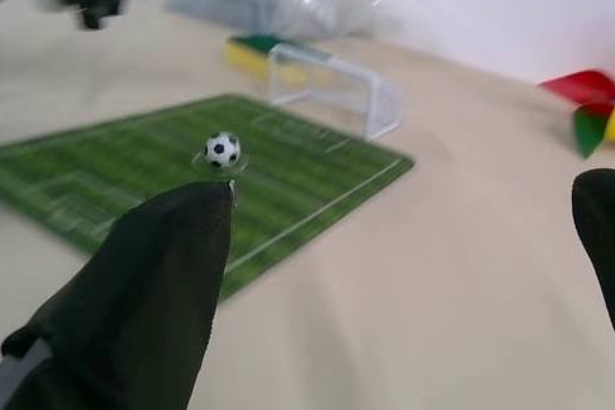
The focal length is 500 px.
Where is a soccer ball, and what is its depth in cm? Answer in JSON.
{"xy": [223, 148], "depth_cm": 33.6}
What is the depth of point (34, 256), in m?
0.23
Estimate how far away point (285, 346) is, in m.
0.21
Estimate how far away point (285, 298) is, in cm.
23.3
